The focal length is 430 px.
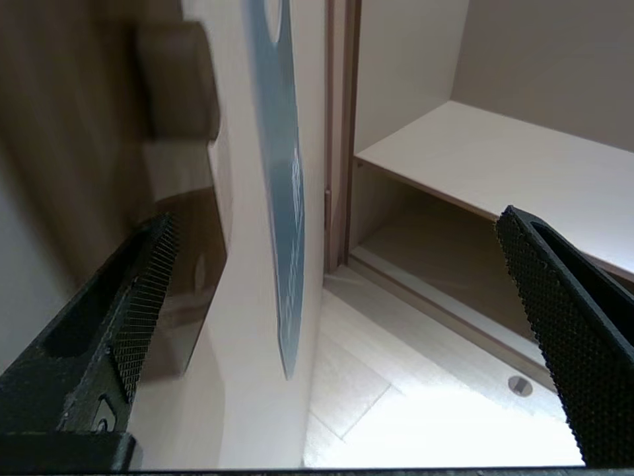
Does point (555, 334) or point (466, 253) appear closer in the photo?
point (555, 334)

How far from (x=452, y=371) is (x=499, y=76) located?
0.81m

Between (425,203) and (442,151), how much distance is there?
15.13 inches

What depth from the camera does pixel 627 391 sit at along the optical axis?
0.08 m

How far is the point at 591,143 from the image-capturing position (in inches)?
45.80

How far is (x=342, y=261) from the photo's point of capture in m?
1.36

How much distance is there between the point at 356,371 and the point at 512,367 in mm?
408

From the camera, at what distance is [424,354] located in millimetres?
1158

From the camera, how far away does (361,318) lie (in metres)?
1.24

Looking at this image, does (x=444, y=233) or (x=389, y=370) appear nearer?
(x=389, y=370)

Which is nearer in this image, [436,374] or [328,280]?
[436,374]

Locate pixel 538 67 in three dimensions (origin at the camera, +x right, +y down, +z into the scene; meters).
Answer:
(0.576, -0.445, 1.154)

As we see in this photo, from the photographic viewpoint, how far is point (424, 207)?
58.69 inches

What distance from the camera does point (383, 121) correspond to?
114.0cm

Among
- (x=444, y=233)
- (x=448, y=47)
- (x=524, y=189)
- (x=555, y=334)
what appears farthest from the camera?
(x=444, y=233)

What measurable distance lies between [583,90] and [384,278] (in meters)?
0.71

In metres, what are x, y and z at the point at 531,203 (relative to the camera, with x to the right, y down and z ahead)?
(0.465, -0.074, 0.958)

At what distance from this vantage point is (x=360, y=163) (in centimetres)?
112.3

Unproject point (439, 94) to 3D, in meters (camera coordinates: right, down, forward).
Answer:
(0.352, -0.418, 1.276)

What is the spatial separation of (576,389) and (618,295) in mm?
23

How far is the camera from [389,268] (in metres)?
1.28

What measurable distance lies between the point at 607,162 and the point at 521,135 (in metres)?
0.21

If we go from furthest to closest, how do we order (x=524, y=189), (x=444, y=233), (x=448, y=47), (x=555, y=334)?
(x=444, y=233), (x=448, y=47), (x=524, y=189), (x=555, y=334)
